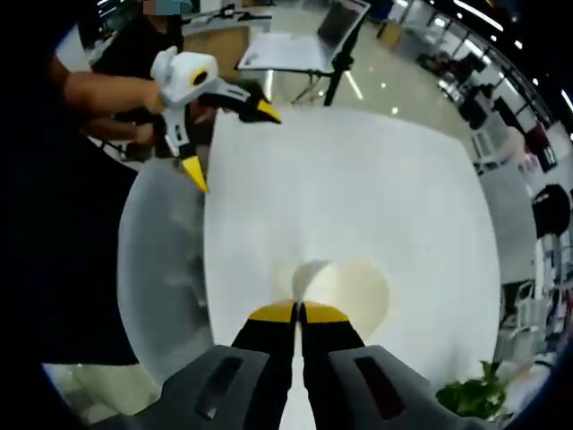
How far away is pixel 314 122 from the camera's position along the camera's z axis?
1.724ft

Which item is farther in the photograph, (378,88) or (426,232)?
(378,88)

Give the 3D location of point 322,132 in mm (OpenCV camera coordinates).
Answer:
(81, -253, 516)

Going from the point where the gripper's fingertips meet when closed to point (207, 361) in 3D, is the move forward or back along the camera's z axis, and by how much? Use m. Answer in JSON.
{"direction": "back", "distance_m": 0.080}

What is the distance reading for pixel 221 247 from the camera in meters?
0.381

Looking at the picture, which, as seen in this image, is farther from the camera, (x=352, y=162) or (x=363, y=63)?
(x=363, y=63)

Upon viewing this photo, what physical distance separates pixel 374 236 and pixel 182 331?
1.644ft

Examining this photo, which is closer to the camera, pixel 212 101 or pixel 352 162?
pixel 212 101

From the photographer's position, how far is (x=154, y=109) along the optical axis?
7.20 inches

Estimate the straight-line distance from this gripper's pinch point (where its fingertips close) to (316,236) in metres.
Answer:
0.293

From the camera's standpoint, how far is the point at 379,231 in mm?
443

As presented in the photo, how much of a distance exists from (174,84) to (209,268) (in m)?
0.345

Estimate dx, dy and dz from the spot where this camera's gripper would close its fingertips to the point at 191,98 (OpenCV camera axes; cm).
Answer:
(-15.0, -21.4, 6.1)

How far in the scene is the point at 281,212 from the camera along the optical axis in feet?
1.390

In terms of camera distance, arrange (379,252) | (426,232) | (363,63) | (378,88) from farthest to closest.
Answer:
(363,63) → (378,88) → (426,232) → (379,252)

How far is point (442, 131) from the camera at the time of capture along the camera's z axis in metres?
2.093

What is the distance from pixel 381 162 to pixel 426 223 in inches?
9.15

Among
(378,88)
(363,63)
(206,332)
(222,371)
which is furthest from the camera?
(363,63)

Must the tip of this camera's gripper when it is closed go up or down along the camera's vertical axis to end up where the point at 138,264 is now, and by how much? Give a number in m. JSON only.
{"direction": "down", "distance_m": 0.028}

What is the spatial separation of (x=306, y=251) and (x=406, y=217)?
303 millimetres

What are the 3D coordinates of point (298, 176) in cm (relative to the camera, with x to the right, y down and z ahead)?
(0.8, -10.0, 45.7)

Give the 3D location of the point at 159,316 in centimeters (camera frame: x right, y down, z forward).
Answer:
(-26.5, 19.4, 26.3)

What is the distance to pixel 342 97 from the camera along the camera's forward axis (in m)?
1.869

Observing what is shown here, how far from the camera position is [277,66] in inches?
15.74

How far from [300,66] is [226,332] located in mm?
683

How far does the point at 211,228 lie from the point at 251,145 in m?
0.239

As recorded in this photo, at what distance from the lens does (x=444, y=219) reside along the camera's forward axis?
49.4 cm
